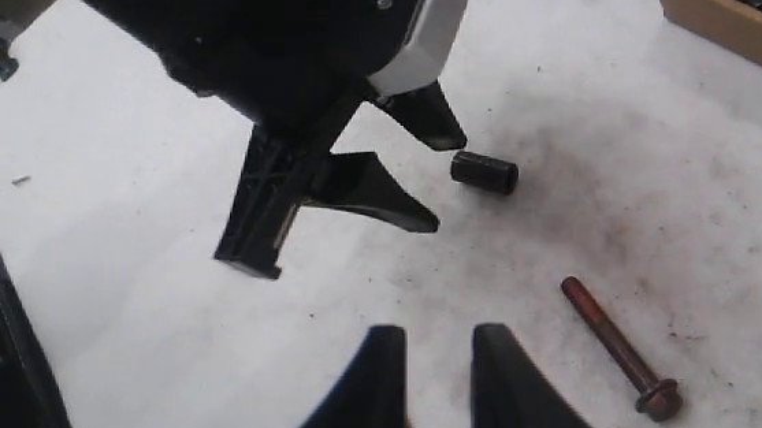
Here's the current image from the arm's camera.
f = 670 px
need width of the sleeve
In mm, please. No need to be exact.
19

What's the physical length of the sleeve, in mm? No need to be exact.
37

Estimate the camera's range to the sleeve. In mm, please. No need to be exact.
360

